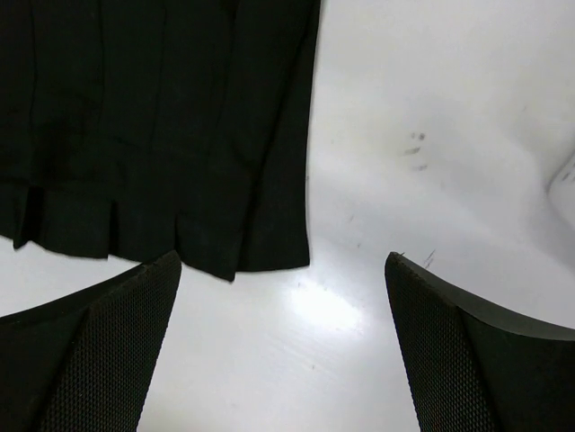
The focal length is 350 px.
Where in the image do you see the skirt, and how far from the camera (in centimeters)?
x=162, y=135, 24.8 centimeters
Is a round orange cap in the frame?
No.
